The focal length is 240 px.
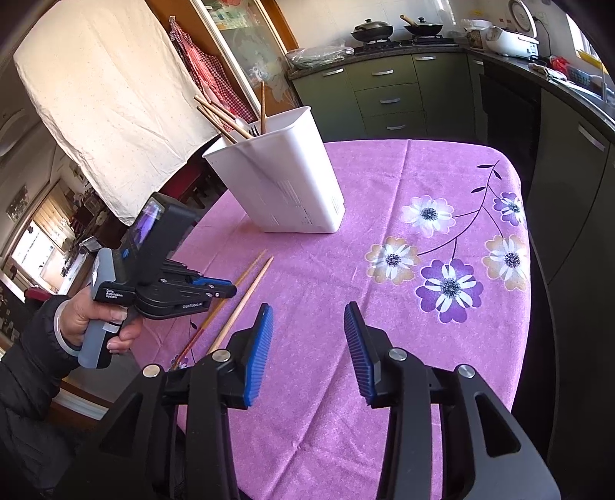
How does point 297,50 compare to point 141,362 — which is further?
point 297,50

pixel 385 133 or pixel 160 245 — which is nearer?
pixel 160 245

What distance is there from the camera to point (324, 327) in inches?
9.35

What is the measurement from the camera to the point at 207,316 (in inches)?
12.24

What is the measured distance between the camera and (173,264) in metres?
0.266

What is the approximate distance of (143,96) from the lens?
75.3cm

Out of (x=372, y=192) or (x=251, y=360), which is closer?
(x=251, y=360)

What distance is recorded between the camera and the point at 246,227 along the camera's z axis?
0.406m

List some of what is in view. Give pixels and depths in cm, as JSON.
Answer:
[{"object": "round table", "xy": [403, 308], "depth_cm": 21.6}, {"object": "darker chopstick", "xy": [246, 273], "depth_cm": 33.4}, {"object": "holder", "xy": [284, 185], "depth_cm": 26.5}]

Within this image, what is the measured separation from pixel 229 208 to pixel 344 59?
1.505 metres

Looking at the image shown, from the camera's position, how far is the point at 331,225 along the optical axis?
0.994 feet

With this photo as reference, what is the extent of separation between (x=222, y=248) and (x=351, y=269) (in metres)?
0.236

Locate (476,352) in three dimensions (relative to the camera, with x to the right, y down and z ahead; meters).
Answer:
(0.153, 0.088, 0.157)

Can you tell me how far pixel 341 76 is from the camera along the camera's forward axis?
4.202 ft

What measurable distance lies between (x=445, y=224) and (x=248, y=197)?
259 mm

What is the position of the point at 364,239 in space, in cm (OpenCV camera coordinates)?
(7.4, -1.8, 28.9)

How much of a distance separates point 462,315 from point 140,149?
3.995ft

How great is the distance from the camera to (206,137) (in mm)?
1162
